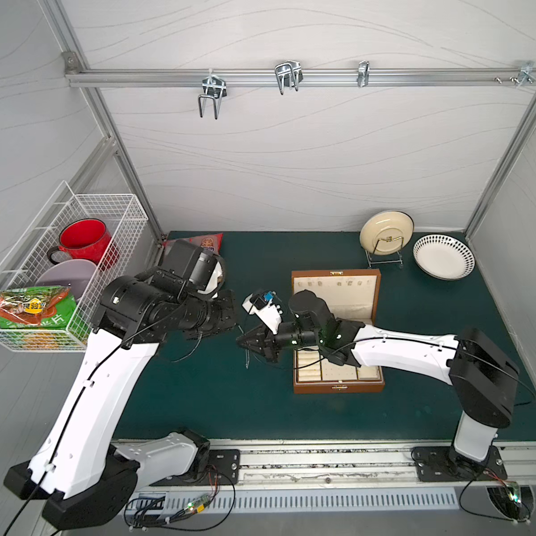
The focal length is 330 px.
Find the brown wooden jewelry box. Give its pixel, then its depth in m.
(359, 292), 0.889 m
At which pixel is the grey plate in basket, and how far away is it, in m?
(73, 277), 0.632 m
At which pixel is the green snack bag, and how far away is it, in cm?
(43, 306), 55.3 cm
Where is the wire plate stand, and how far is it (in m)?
(387, 250), 1.084 m
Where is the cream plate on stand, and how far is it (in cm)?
(388, 232), 103.2 cm
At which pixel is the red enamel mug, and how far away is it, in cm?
(89, 238), 66.4 cm
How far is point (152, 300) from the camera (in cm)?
37.7
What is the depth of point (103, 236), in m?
0.671
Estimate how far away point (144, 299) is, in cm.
38.3
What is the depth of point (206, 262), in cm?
46.7
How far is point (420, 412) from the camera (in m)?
0.832
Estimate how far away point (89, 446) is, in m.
0.368
